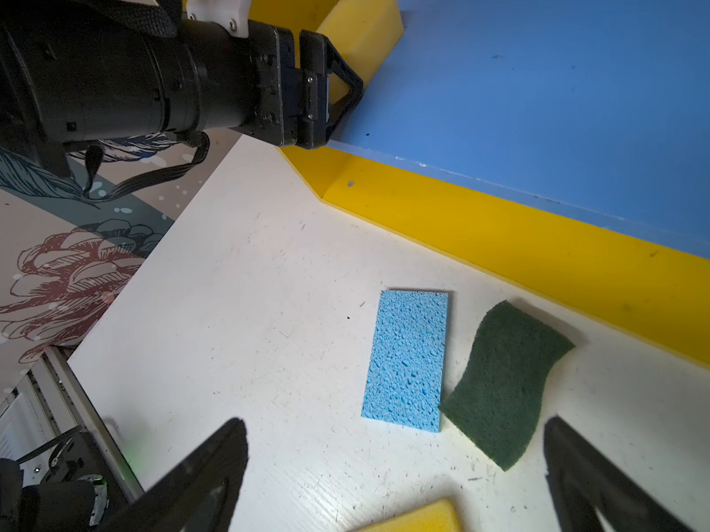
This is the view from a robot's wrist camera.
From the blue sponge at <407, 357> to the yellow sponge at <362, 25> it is 0.29 metres.
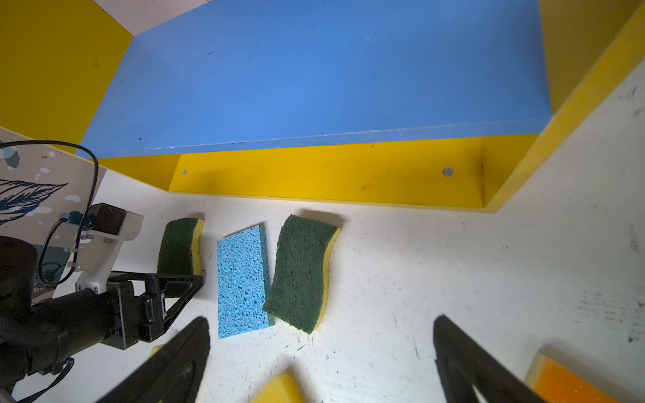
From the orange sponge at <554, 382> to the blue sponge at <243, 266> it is 0.31 metres.
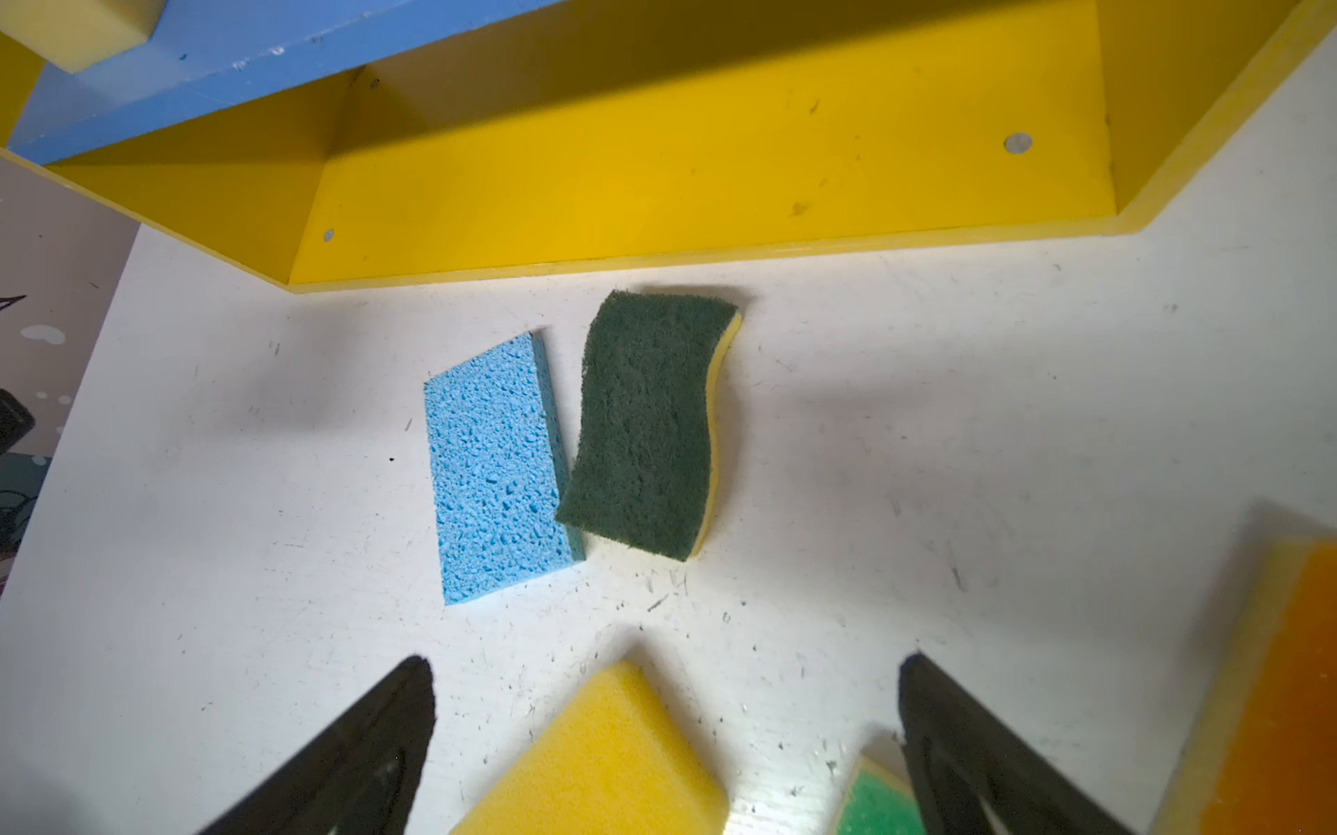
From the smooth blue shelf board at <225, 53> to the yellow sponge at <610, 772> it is 0.29 metres.
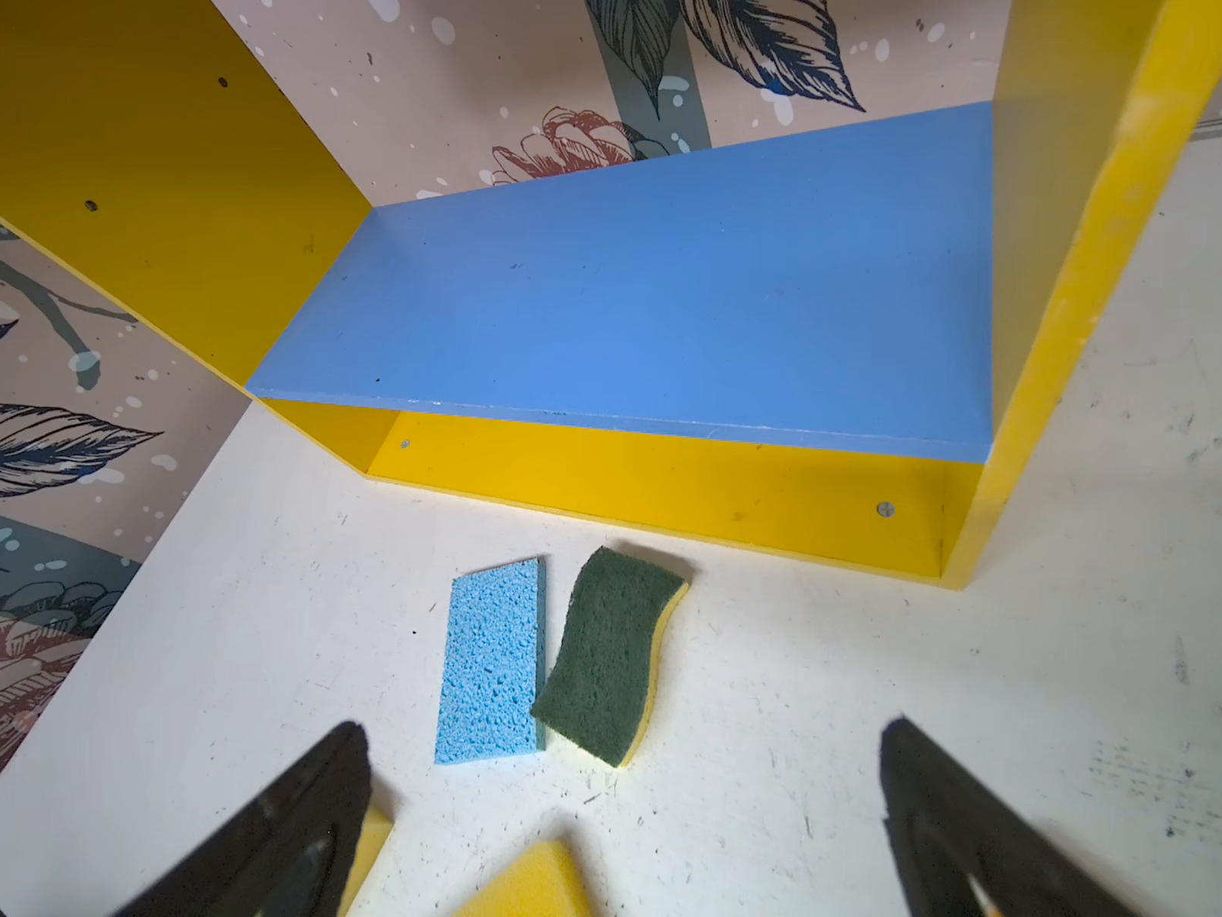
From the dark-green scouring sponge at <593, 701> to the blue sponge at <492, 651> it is 0.09 metres.
